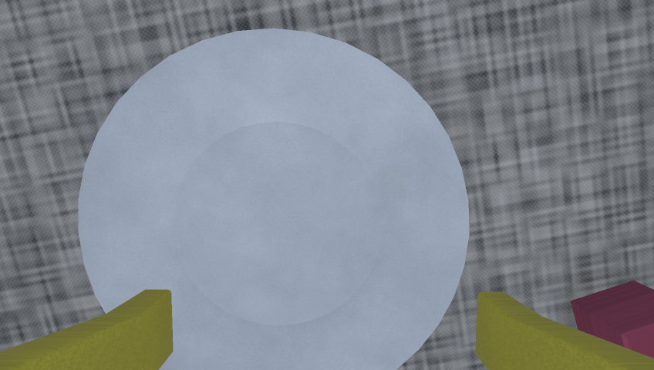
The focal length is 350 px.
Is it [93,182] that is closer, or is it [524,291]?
[93,182]

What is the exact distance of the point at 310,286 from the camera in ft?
0.616

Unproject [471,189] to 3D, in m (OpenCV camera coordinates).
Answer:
(0.076, 0.002, 0.186)

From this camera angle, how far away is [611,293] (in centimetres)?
18.9

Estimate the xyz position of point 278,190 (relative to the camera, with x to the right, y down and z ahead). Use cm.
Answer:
(-2.5, 0.3, 18.1)

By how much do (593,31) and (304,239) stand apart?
180 millimetres

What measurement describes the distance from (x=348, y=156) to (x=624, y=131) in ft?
0.475

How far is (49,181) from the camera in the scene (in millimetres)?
182

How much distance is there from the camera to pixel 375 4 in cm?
17.4

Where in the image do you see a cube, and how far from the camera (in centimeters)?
(619, 316), 17.1 centimeters

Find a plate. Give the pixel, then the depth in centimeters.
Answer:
(278,205), 18.2 centimeters

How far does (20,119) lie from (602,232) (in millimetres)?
310

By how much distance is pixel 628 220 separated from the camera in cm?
19.0

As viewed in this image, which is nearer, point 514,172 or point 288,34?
point 288,34

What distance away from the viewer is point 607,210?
7.44 inches

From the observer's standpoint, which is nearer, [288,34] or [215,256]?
[288,34]

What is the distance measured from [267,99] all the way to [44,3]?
0.388 ft

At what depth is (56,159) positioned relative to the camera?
18.1 centimetres

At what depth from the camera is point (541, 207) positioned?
0.618ft
